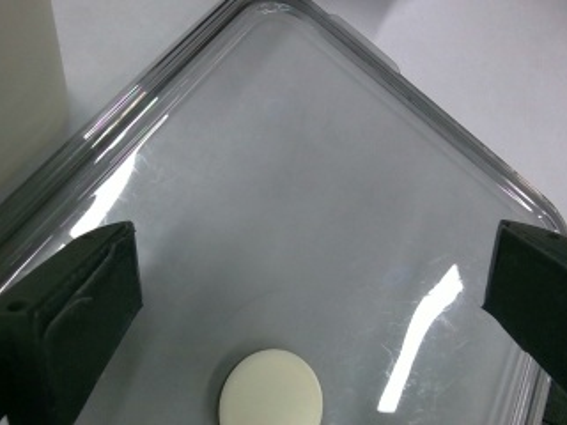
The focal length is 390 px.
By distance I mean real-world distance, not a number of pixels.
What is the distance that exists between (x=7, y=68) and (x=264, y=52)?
0.105 metres

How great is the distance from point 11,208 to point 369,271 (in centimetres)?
12.7

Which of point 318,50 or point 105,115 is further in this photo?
point 318,50

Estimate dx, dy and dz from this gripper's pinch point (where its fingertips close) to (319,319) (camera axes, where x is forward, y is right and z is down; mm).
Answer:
(29, 6, 32)

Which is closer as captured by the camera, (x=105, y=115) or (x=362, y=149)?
(x=105, y=115)

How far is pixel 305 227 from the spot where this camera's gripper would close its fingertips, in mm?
36

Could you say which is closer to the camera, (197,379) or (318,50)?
(197,379)

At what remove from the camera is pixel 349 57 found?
178 millimetres

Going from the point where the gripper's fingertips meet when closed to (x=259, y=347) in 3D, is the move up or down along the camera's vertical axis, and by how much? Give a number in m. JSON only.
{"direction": "down", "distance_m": 0.039}

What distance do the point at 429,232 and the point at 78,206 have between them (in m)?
0.139

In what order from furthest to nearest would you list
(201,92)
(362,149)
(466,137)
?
(466,137) → (362,149) → (201,92)

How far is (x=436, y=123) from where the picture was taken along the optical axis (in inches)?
7.32

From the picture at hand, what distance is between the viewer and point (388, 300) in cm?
15.4

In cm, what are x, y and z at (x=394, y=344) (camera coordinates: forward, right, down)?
(15.0, 4.3, 5.2)

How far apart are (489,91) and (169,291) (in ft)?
0.631

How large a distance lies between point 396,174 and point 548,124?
114 millimetres

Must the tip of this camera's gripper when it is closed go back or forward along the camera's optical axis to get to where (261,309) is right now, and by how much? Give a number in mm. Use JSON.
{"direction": "forward", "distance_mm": 22}

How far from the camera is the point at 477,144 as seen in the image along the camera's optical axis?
0.191 meters

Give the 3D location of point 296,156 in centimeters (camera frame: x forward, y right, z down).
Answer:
(15.6, 0.5, -2.3)

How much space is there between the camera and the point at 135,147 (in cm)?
13.4

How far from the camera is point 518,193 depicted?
19.4cm

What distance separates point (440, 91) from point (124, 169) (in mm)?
155

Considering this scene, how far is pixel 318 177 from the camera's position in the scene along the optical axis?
6.17 inches

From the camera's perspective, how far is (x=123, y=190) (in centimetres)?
12.9

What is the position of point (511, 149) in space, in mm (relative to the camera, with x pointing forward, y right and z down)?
(202, 119, -33)

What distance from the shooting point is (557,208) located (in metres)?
0.204

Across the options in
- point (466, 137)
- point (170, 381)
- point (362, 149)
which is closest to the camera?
point (170, 381)
